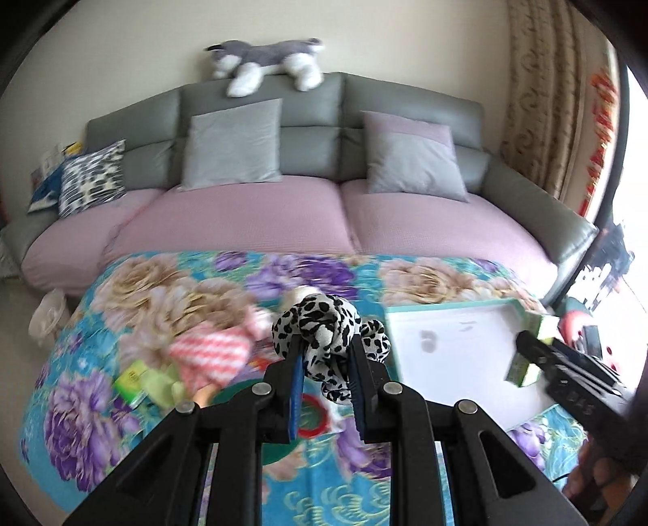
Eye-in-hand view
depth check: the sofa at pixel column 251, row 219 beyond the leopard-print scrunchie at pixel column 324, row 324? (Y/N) Y
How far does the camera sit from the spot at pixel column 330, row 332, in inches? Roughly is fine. Estimated at 4 in.
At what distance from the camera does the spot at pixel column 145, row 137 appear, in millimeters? I'd estimate 874 mm.
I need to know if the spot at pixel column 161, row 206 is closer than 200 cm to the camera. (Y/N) Y
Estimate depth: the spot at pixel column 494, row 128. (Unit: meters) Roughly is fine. Its depth is about 1.13 m.
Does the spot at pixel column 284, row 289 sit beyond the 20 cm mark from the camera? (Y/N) Y
